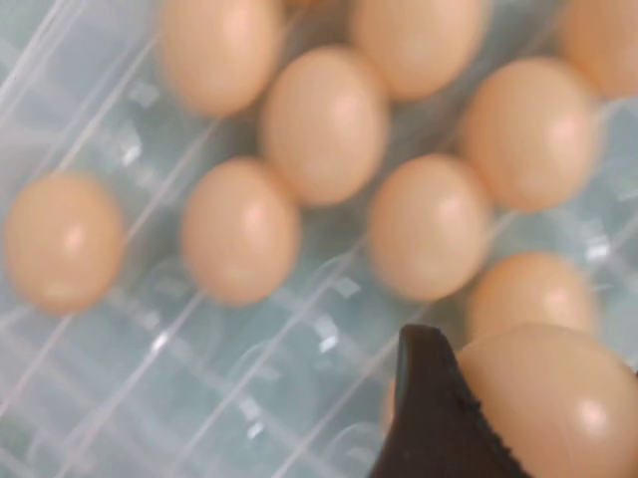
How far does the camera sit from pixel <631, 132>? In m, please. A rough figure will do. Approx. 0.23 metres
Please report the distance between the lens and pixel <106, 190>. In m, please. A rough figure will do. Approx. 0.25 metres
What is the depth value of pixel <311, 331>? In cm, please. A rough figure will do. Approx. 26 centimetres
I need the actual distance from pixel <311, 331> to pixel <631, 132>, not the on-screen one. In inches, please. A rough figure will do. Approx. 6 inches
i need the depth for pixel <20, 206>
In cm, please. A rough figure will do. Approx. 22 centimetres
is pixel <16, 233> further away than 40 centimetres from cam Nope
